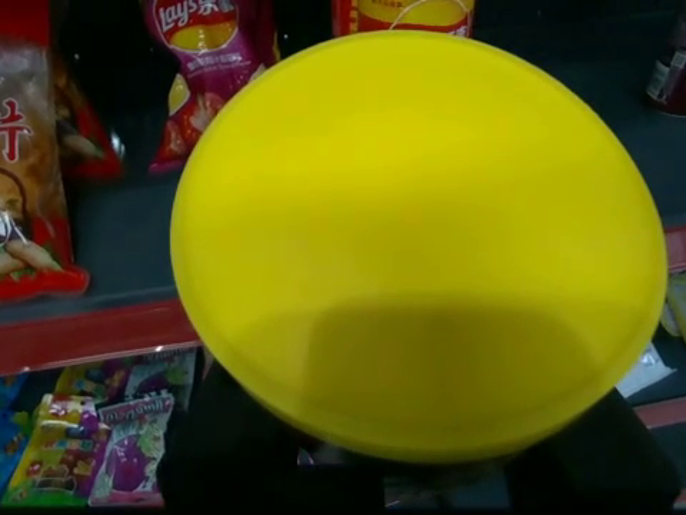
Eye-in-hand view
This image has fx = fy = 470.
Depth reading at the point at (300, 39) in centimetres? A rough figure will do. 51 centimetres.
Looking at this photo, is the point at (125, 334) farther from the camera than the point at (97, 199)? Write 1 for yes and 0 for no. 0
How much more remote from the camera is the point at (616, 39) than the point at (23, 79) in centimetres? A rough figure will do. 19 centimetres.
